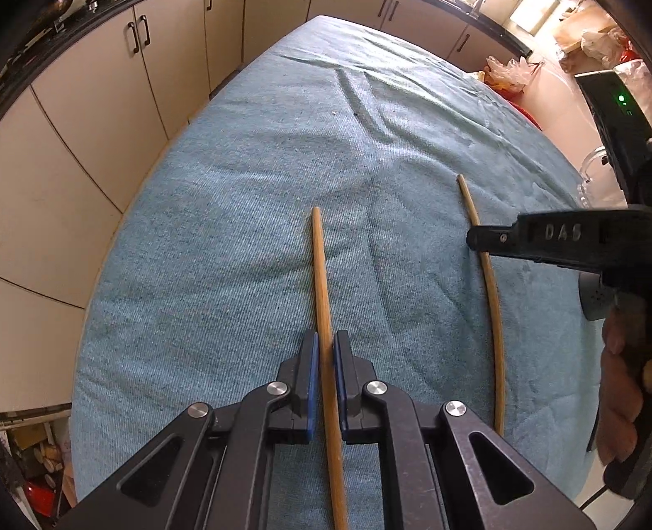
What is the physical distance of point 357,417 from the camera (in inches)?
2.70

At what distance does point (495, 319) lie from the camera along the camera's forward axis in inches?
6.00

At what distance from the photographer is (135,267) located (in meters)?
0.114

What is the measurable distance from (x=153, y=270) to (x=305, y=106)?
164mm

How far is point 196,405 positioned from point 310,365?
0.150ft

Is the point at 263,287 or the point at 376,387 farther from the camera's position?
the point at 263,287

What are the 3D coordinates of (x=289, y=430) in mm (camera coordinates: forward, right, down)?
(64, -11, 50)

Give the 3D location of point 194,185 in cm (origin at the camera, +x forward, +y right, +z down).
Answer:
(13.6, -8.0, -4.9)

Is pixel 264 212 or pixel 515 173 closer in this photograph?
pixel 264 212

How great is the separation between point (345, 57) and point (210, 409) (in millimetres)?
333

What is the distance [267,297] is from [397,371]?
83 millimetres

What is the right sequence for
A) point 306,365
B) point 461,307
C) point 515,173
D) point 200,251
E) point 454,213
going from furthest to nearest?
point 515,173, point 454,213, point 461,307, point 200,251, point 306,365

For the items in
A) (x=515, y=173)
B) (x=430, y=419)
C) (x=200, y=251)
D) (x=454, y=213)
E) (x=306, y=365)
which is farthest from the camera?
(x=515, y=173)

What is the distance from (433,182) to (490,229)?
64 millimetres

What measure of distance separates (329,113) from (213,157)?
0.327 ft

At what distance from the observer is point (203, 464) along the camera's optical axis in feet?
0.161

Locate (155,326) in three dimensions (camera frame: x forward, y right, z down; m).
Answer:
(0.108, -0.088, 0.031)

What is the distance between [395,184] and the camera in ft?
0.560

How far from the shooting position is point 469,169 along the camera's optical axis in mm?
202

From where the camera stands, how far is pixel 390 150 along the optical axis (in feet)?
0.596

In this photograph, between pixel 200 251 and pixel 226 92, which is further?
pixel 226 92

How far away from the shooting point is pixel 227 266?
0.127m

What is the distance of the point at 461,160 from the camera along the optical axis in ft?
0.664
